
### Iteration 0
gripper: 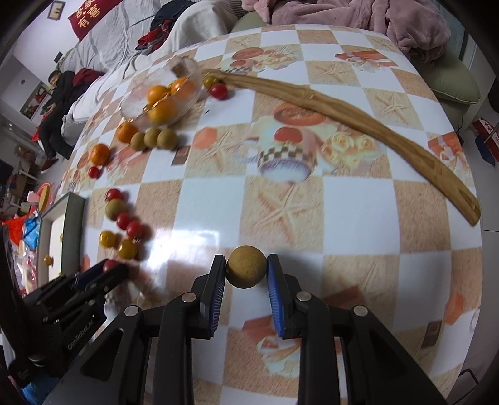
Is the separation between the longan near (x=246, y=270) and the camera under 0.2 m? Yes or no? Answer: Yes
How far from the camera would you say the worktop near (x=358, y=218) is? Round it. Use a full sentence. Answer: The worktop near (x=358, y=218) lies at roughly 0.13 m from the camera.

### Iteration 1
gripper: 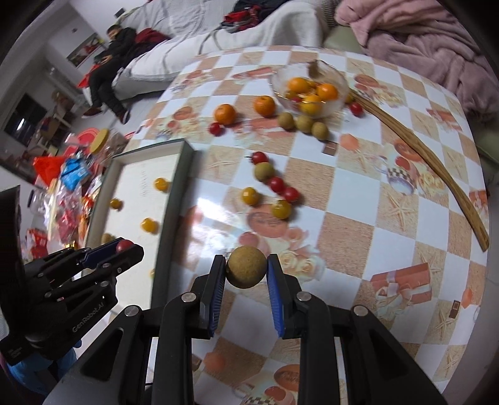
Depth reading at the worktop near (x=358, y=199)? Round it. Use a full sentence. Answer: The worktop near (x=358, y=199) sits 0.21 m from the camera.
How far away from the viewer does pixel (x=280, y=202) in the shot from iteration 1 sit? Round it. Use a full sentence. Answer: Along the camera's viewing axis, pixel (x=280, y=202) in the shot from iteration 1 is 0.22 m out.

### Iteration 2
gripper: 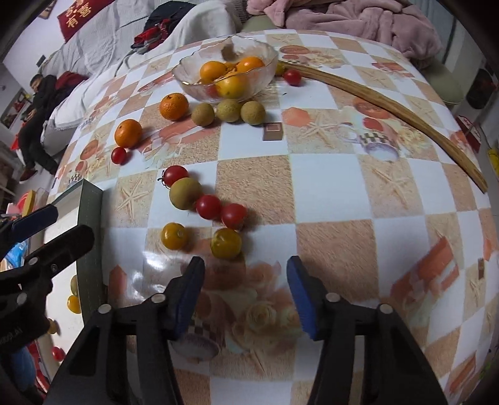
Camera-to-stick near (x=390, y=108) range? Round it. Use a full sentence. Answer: The camera sees the stick near (x=390, y=108) at a depth of 0.16 m.
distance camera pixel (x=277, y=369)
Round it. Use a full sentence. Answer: The estimated depth of pixel (x=277, y=369) from the camera is 0.11 m.

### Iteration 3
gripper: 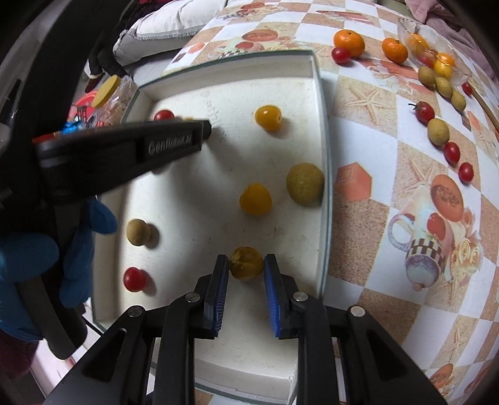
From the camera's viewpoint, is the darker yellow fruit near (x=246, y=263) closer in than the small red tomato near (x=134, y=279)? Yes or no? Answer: Yes
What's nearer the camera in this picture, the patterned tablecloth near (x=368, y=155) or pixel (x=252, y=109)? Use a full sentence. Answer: Between pixel (x=252, y=109) and the patterned tablecloth near (x=368, y=155), the nearer to the camera turns out to be the patterned tablecloth near (x=368, y=155).
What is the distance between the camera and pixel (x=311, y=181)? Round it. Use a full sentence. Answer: Pixel (x=311, y=181) sits 0.11 m from the camera.
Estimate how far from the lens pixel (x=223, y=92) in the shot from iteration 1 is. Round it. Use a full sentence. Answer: The range from the camera to pixel (x=223, y=92) in the shot from iteration 1 is 0.34 m.
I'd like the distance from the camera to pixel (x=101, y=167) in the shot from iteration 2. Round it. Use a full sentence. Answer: The distance from the camera to pixel (x=101, y=167) in the shot from iteration 2 is 0.21 m.
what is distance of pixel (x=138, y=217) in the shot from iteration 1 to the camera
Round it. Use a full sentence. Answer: Pixel (x=138, y=217) in the shot from iteration 1 appears at a camera distance of 0.29 m.
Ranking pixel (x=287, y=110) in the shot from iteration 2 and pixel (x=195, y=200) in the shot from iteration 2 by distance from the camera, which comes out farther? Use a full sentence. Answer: Of pixel (x=287, y=110) in the shot from iteration 2 and pixel (x=195, y=200) in the shot from iteration 2, the camera is farther from pixel (x=287, y=110) in the shot from iteration 2.
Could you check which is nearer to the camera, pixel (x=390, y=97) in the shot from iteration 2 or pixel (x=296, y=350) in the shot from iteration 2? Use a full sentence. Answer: When pixel (x=390, y=97) in the shot from iteration 2 and pixel (x=296, y=350) in the shot from iteration 2 are compared by distance to the camera, the closer is pixel (x=296, y=350) in the shot from iteration 2.
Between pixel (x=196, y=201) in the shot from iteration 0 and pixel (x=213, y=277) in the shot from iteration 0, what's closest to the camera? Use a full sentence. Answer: Looking at pixel (x=196, y=201) in the shot from iteration 0 and pixel (x=213, y=277) in the shot from iteration 0, the camera sits closer to pixel (x=213, y=277) in the shot from iteration 0.
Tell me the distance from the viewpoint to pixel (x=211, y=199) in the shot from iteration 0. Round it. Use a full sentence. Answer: As far as I can tell, pixel (x=211, y=199) in the shot from iteration 0 is 0.17 m from the camera.
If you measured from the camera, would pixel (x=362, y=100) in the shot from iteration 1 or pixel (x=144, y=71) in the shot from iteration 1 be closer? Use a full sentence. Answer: Between pixel (x=362, y=100) in the shot from iteration 1 and pixel (x=144, y=71) in the shot from iteration 1, the lens is nearest to pixel (x=362, y=100) in the shot from iteration 1.
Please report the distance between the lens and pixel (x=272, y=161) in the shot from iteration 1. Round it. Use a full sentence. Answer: Pixel (x=272, y=161) in the shot from iteration 1 is at a depth of 0.26 m.
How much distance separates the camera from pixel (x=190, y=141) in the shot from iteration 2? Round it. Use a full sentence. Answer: The camera sees pixel (x=190, y=141) in the shot from iteration 2 at a depth of 0.19 m.
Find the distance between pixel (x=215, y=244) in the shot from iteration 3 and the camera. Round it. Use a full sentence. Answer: Relative to the camera, pixel (x=215, y=244) in the shot from iteration 3 sits at a depth of 0.14 m.
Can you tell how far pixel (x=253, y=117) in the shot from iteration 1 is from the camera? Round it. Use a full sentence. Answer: Seen from the camera, pixel (x=253, y=117) in the shot from iteration 1 lies at a depth of 0.29 m.
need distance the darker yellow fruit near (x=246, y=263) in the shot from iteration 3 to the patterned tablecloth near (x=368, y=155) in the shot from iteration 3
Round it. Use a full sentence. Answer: Between the darker yellow fruit near (x=246, y=263) in the shot from iteration 3 and the patterned tablecloth near (x=368, y=155) in the shot from iteration 3, the distance is 0.13 m.
